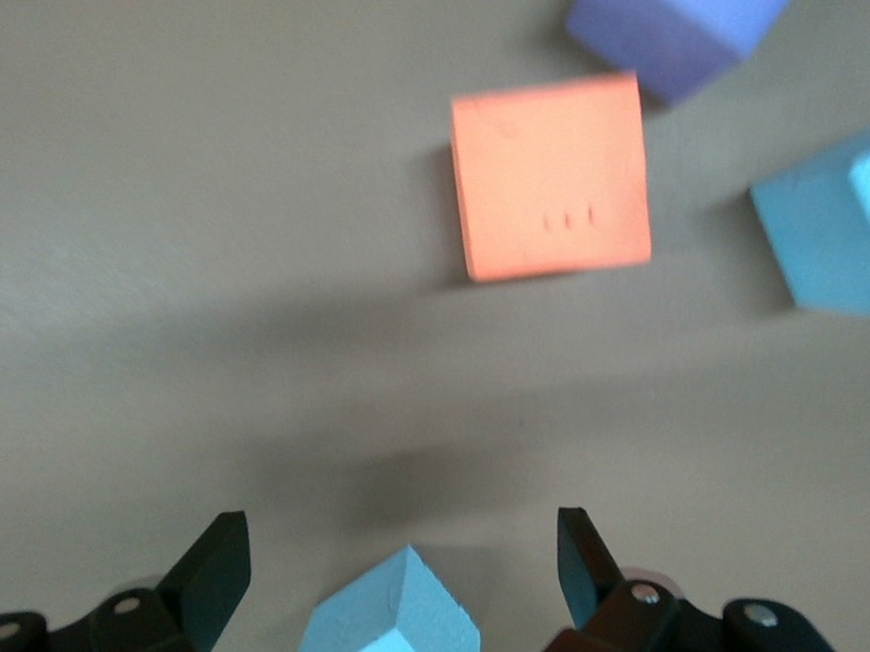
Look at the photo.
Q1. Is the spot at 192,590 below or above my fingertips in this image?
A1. below

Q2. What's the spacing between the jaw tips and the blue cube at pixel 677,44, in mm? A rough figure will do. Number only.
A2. 185

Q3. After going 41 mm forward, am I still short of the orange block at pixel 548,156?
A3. no

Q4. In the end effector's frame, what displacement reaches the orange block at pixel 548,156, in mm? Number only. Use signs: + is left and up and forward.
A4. (-48, 115, 23)

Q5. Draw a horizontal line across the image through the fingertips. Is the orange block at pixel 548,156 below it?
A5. no

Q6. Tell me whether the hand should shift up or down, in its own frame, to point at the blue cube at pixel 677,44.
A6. up

